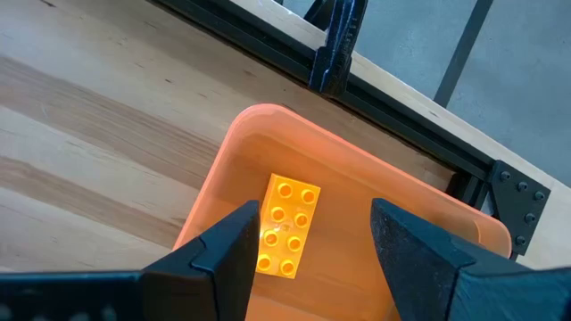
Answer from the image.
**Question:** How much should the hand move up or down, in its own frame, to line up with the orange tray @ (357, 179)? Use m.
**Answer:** 0.036 metres down.

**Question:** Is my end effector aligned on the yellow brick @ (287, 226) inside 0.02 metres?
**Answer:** Nope.

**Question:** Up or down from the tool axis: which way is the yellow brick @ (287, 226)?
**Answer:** Down.

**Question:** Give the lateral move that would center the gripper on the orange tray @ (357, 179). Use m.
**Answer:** 0.040 metres right.

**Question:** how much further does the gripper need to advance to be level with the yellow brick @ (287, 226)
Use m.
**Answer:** 0.066 metres.

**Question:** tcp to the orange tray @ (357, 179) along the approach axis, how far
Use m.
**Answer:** 0.106 metres.

